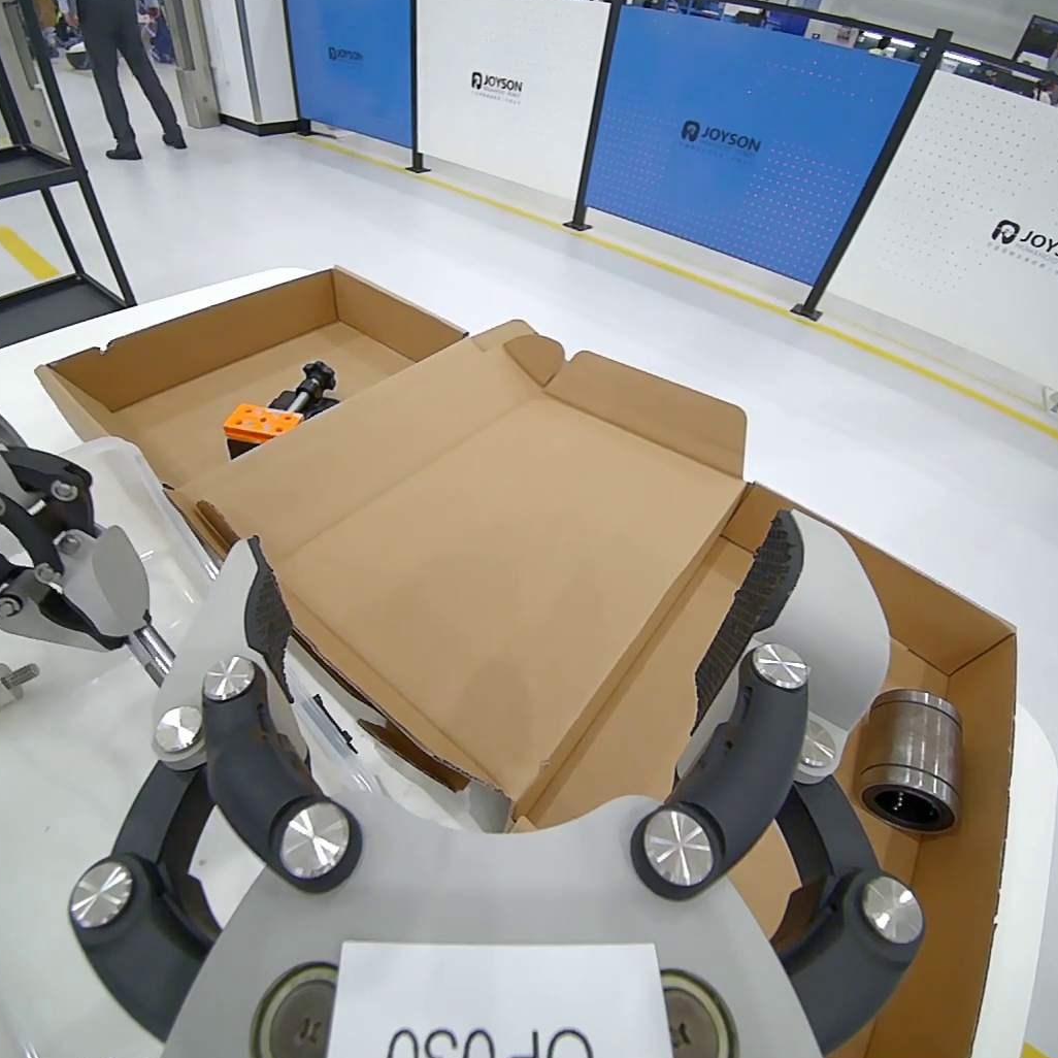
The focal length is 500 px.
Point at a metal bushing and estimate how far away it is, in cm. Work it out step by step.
Pixel: (913, 760)
Edges: (903, 830), (920, 689)
Apparent size = √((920 - 903)² + (830 - 689)²) = 142 px
True size ≈ 8.4 cm
Distance = focal length × true size / apparent size = 500 × 8.4 / 142 = 29.6 cm
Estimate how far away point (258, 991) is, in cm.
5.0
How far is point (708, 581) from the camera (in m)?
0.401
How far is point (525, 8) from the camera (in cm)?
239.8
